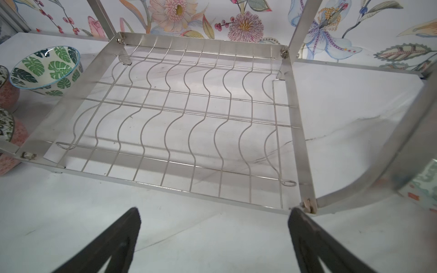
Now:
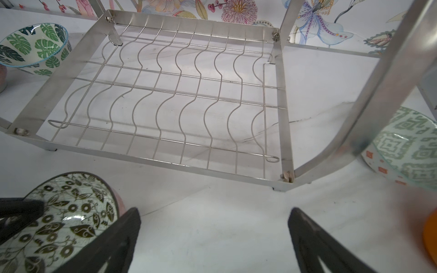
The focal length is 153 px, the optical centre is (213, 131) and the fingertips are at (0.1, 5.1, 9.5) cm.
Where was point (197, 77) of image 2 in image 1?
[206, 95]
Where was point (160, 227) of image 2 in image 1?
[167, 259]
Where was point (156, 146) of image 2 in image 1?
[165, 168]
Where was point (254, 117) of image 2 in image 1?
[266, 137]
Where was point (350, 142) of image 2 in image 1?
[390, 177]
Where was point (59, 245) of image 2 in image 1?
out of view
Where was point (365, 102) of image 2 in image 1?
[408, 135]
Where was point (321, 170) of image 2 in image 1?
[351, 202]
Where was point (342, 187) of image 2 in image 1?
[366, 213]
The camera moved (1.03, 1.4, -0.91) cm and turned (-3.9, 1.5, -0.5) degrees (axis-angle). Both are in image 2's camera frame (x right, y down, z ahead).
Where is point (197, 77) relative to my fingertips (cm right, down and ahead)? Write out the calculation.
Same point in image 1: (206, 95)
Lens distortion: small
Corrected for the turn = (206, 95) rotated by (3.9, -1.5, 0.5) degrees = (202, 84)
Shift in y = 84 - 77 = 7 px, too small to triangulate
Depth by eye ~ 30.9 cm
Right of the camera ~ -3.3 cm
Down from the camera ~ -10.2 cm
From the fingertips = (right, down, depth) - fingertips = (-3.3, -10.2, 30.9) - (0.1, 5.1, 9.5) = (-3.4, -15.3, 21.4) cm
If I closed now, would that point be between the fingertips? no
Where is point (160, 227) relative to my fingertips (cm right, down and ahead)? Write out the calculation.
Same point in image 1: (167, 259)
Lens distortion: small, but non-square pixels can throw off triangulation
Depth by eye ~ 21.1 cm
Right of the camera ~ -7.3 cm
Down from the camera ~ 12.5 cm
From the fingertips = (right, down, depth) - fingertips = (-7.3, 12.5, 21.1) - (0.1, 5.1, 9.5) = (-7.4, 7.4, 11.6) cm
If I closed now, would that point be between the fingertips? no
